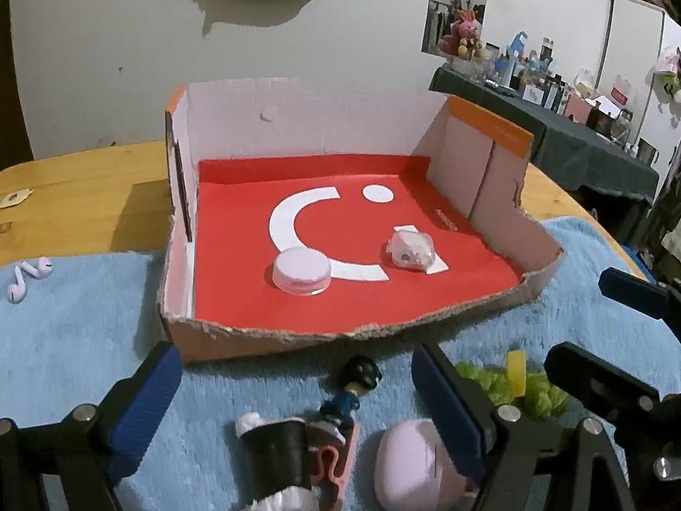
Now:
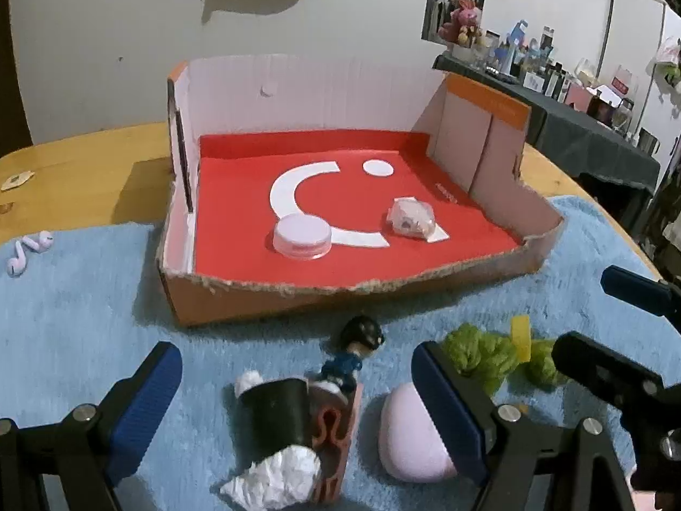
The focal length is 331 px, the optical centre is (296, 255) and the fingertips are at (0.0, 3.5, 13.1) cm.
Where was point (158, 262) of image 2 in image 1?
[159, 306]
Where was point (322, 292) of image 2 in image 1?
[321, 339]
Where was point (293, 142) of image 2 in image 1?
[293, 167]
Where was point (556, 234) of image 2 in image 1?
[555, 266]
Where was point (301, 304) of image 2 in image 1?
[301, 347]
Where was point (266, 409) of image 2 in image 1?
[267, 450]
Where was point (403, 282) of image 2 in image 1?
[402, 327]
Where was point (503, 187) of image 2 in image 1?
[503, 215]
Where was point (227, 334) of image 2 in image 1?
[228, 371]
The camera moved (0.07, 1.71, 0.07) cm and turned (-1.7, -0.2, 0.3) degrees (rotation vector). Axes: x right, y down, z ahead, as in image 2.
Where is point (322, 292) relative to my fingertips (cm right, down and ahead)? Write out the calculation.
In image 1: (321, 339)
Lens distortion: small
With the camera's turn undone = (321, 339) rotated by (1.7, 0.2, -0.3) degrees = (322, 329)
Shift in y = 329 − 292 = 37 px
Pixels from centre = 329 − 255 = 74 px
Depth = (focal length × move down − pixels from centre × move ahead) ÷ shift = (331 × 1.71 − 74 × 0.07) ÷ 37 = (566.01 − 5.18) ÷ 37 = 560.83 ÷ 37 = 15.2 cm
Right of the camera = (x − centre x) × depth ÷ focal length = (322 − 296) × 15.2 ÷ 331 = 1.2 cm
Down from the camera = (y − centre y) × depth ÷ focal length = (292 − 255) × 15.2 ÷ 331 = 1.7 cm
Offset = (right, down, depth) − fingertips = (1.2, 1.7, 15.2) − (0.0, 3.5, 13.1) = (1.2, -1.8, 2.1) cm
Between the fingers? no
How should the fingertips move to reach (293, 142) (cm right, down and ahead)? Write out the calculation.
In image 1: (293, 167)
Lens distortion: too large to triangulate
Depth by eye ≈ 32.7 cm
Right of the camera ≈ -0.3 cm
Down from the camera ≈ -11.7 cm
Offset = (right, down, depth) − fingertips = (-0.3, -11.7, 32.7) − (0.0, 3.5, 13.1) = (-0.3, -15.2, 19.6) cm
Between the fingers? no
